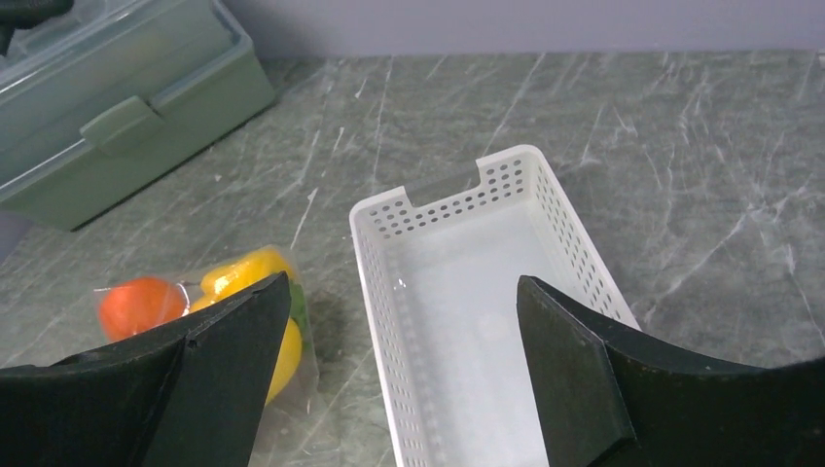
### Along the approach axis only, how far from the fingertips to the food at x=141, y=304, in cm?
12.7 cm

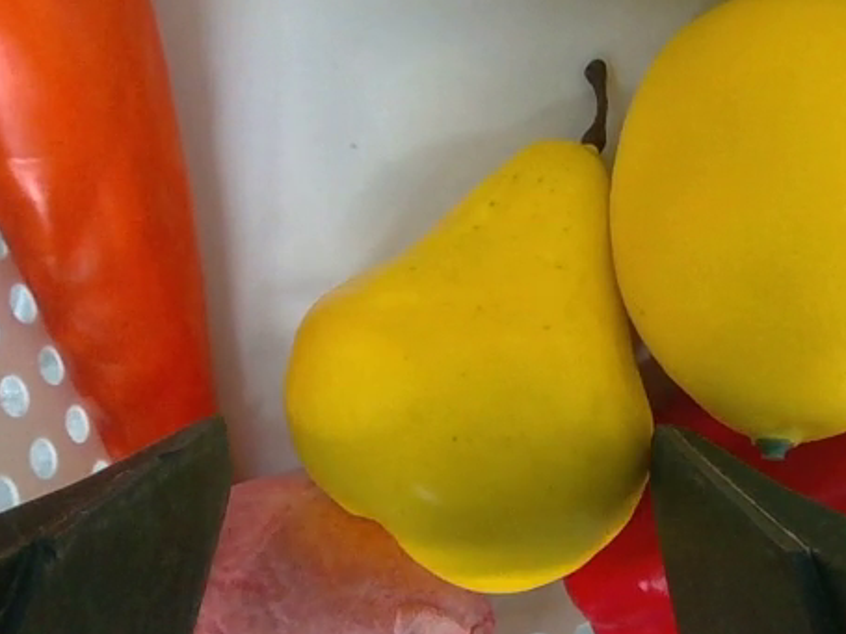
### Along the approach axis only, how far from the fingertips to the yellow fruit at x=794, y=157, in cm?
2.6 cm

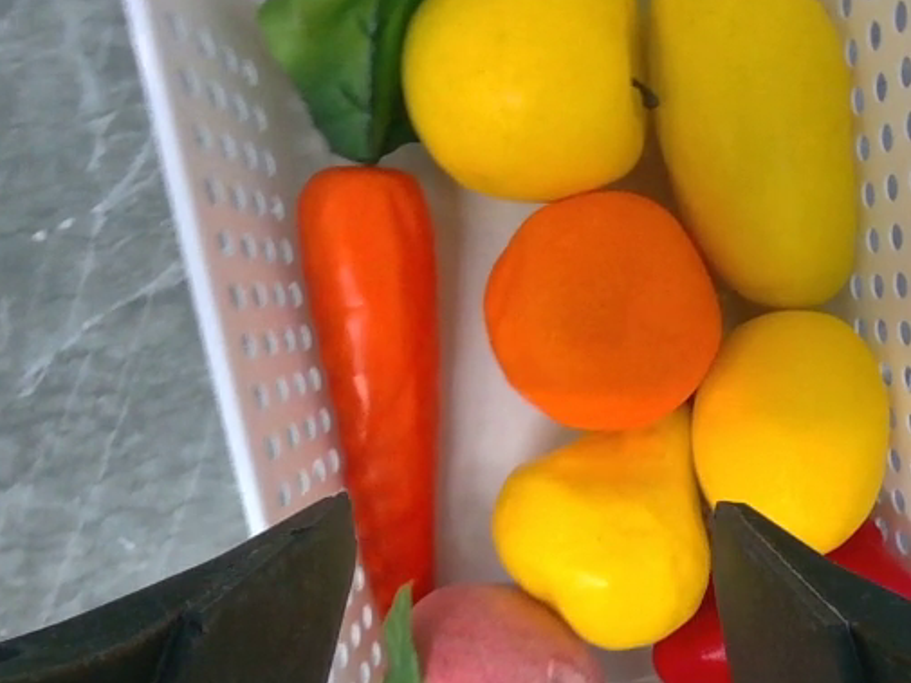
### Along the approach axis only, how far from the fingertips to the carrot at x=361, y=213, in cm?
12.3 cm

